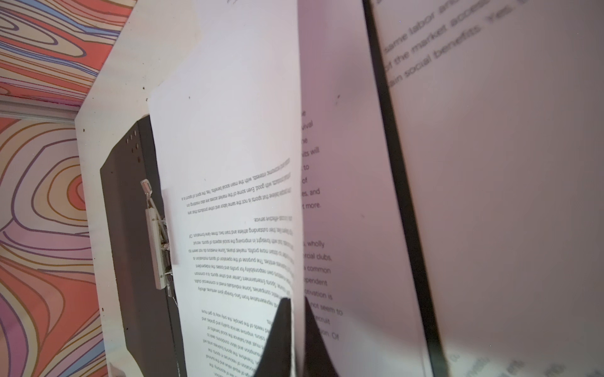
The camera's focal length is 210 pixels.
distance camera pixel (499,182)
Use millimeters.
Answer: 71 millimeters
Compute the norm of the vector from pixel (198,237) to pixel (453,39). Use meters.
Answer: 0.198 meters
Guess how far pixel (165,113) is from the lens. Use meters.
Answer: 0.210 meters
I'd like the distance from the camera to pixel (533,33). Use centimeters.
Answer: 6.4 centimeters
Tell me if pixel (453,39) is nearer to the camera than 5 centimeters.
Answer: nope
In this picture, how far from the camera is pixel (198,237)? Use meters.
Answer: 0.185 meters
